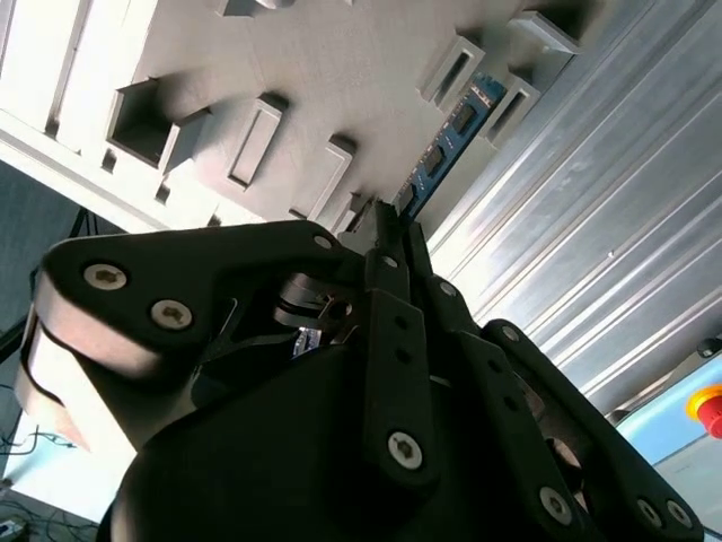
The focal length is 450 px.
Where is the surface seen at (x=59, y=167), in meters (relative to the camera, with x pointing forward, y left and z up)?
(0.307, 0.208, 0.069)

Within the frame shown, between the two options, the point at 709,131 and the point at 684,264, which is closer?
the point at 709,131

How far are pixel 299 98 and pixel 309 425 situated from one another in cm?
22.8

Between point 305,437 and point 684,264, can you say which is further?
point 684,264

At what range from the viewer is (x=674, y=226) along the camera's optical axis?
0.285 metres

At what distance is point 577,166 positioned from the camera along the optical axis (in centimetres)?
27.0

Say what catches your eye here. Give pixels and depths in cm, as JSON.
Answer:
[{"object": "stick", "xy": [445, 146], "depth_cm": 14.8}, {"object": "tray", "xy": [339, 69], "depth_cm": 25.1}]

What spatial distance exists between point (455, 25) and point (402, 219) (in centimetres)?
13.9

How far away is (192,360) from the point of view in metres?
0.074

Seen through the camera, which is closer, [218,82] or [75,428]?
[75,428]

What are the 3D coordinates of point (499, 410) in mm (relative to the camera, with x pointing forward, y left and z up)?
(82, -26, -26)

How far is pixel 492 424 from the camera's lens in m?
0.080

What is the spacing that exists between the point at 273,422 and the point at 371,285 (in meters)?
0.049

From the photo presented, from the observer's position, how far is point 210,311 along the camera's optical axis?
3.15 inches

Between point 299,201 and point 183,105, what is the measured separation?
0.090 meters

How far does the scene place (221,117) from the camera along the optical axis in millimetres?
271

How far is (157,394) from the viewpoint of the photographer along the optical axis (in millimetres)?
75

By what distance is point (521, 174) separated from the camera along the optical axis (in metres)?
0.275
